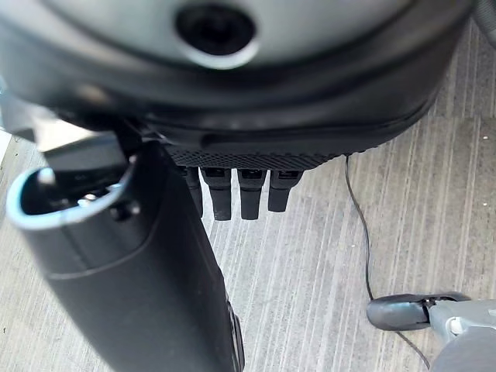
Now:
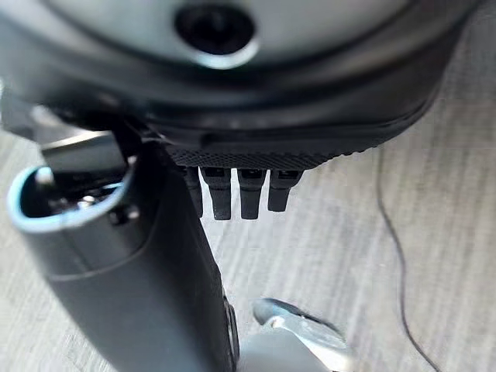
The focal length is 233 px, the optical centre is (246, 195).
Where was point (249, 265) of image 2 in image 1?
[237, 260]
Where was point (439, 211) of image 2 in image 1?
[399, 189]
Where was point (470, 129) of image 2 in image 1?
hidden
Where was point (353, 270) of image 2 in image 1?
[327, 254]
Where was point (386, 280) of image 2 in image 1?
[357, 259]
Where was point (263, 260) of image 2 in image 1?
[249, 254]
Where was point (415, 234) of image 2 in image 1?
[380, 213]
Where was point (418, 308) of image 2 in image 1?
[389, 281]
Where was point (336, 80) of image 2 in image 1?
on the gripper
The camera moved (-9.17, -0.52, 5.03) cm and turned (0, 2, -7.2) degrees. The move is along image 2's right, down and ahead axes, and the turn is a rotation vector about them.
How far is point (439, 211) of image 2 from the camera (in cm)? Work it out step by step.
Match in image 1: (399, 189)
Lens distortion: small
With the camera's turn undone = (399, 189) rotated by (0, -2, 7.2) degrees = (387, 207)
Disparity in x = 387 - 439 = -52 px
Pixels from centre = 387 - 246 = 141 px
Depth = (focal length · move right - pixels from centre · move ahead) / disparity = (233 · (-9.17) - 141 · 5.03) / (-52) = (-2136.61 - 709.23) / (-52) = -2845.84 / (-52) = 54.7 cm
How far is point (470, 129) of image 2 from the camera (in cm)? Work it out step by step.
Match in image 1: hidden, so can't triangulate
Depth ≈ 56.3 cm
